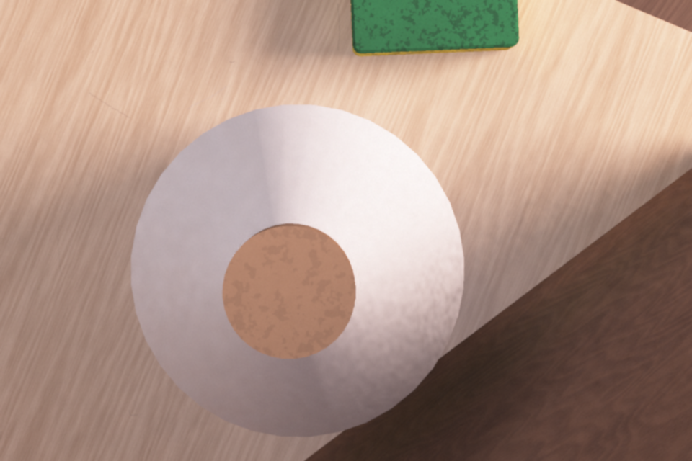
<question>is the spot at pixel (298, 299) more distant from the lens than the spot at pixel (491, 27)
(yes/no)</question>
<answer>no</answer>
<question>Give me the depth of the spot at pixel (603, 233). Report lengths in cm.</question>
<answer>From the viewpoint of this photo, the spot at pixel (603, 233) is 76.2cm away.</answer>
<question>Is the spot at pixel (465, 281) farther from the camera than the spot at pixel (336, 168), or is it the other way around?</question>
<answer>When the spot at pixel (465, 281) and the spot at pixel (336, 168) are compared by camera distance, the farther is the spot at pixel (465, 281).</answer>
